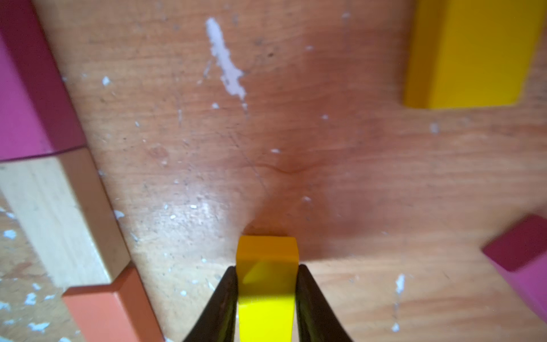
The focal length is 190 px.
The distance from the camera to the point at [238, 118] is 8.4 cm.
The vector from the point at [238, 118] to the point at [72, 214] has a length of 8.1 cm.
Taking depth into account, the point at [217, 215] and the point at [270, 30] are 8.1 cm apart.
Between the point at [120, 138] and the point at [490, 81], the one lying at greater depth is the point at [120, 138].
The distance from the camera to the point at [217, 215] comes out to 9.8 cm.
